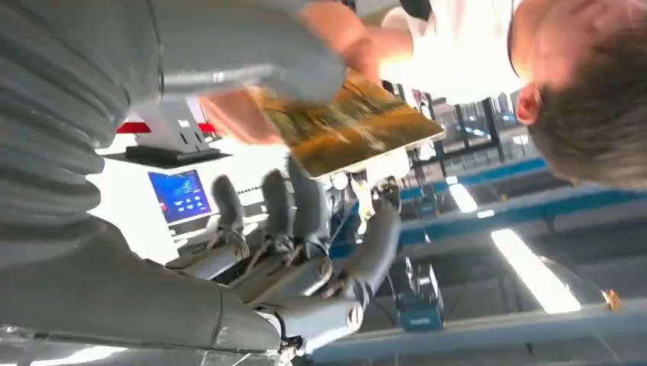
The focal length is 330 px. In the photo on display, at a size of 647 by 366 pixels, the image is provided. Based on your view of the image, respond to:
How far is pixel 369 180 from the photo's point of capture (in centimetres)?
200.7

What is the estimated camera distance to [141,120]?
1.32 m

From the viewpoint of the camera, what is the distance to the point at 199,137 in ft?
4.59
